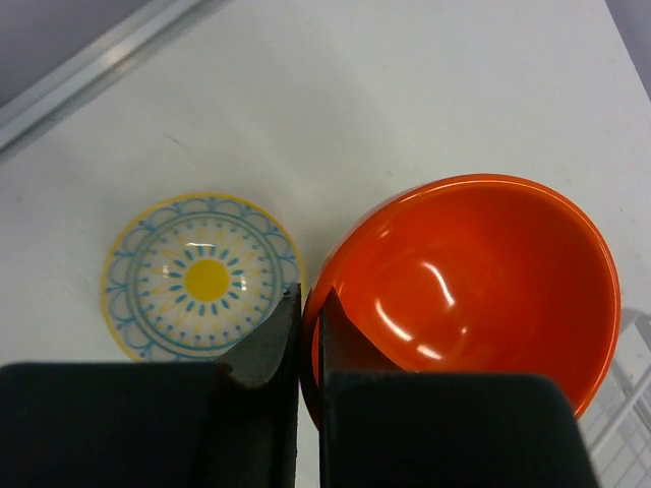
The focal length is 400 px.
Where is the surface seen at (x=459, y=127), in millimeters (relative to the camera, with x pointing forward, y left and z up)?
(361, -116, 110)

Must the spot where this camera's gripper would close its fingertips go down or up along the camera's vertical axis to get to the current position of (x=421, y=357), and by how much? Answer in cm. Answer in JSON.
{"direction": "down", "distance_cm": 2.1}

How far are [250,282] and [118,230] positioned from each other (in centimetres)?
9.9

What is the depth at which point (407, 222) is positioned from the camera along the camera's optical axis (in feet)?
0.470

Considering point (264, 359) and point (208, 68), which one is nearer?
point (264, 359)

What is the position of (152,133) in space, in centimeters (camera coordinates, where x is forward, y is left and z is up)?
(27.9, 12.8, 8.0)

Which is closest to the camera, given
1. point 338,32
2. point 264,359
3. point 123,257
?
point 264,359

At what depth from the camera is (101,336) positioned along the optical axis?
277 millimetres

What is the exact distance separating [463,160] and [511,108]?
2.97 inches

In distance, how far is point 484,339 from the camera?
0.162 m

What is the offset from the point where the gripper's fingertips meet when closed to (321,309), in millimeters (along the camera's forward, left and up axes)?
(-36, -5, 7)

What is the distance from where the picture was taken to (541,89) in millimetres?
390

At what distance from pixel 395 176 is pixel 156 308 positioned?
0.707ft

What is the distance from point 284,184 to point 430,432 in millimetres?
291

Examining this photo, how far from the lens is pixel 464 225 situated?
14.7 centimetres

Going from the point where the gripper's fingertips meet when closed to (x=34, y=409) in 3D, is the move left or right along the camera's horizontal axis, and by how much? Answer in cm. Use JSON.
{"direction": "left", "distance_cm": 1.6}

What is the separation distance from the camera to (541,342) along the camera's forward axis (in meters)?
0.152

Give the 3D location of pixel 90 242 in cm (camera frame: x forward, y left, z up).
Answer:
(27.1, 16.7, 0.3)

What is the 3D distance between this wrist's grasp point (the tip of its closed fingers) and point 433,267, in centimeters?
5.3

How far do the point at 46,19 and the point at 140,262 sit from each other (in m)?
0.166

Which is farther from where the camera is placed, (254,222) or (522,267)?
(254,222)

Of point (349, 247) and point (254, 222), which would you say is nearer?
point (349, 247)

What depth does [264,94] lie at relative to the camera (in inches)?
11.91

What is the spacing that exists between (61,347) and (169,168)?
0.144 meters

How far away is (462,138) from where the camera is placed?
1.192 ft

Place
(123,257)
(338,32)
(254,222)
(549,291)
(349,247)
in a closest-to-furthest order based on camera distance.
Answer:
1. (349,247)
2. (549,291)
3. (123,257)
4. (254,222)
5. (338,32)

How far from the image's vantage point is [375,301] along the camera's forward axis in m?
0.157
